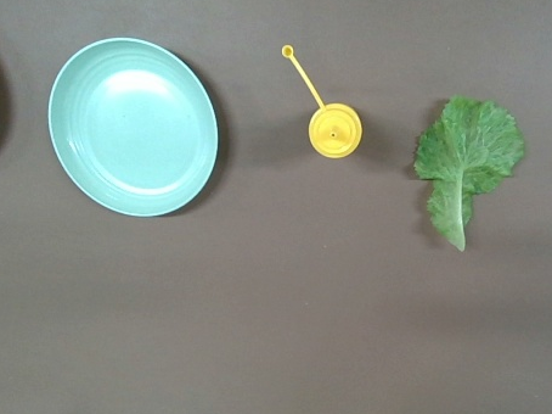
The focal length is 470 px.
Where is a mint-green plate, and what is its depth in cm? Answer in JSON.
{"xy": [133, 127], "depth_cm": 56.4}
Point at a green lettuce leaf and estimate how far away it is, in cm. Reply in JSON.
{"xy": [466, 161], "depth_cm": 54.1}
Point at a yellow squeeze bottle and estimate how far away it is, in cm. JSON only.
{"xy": [336, 130], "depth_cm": 41.1}
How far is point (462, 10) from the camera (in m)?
0.51
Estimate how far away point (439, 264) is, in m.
0.60
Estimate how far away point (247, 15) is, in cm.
52.1
